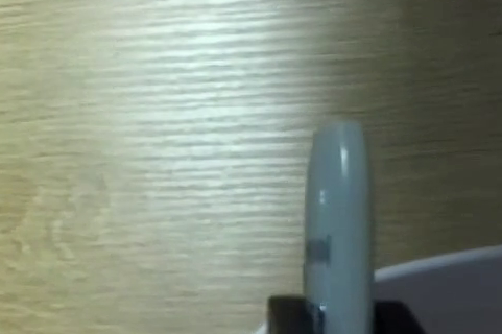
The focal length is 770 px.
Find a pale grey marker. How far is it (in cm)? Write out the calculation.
Pixel: (341, 205)
Edges: (304, 284), (371, 283)
Size in the image = sqrt((371 - 304)^2 + (284 - 283)^2) = 67 px
Real size: about 1.5 cm
Depth = focal length * real size / size in the image = 770 * 1.5 / 67 = 17.2 cm
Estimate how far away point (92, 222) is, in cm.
27.6
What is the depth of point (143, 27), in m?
0.286
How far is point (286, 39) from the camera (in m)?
0.280
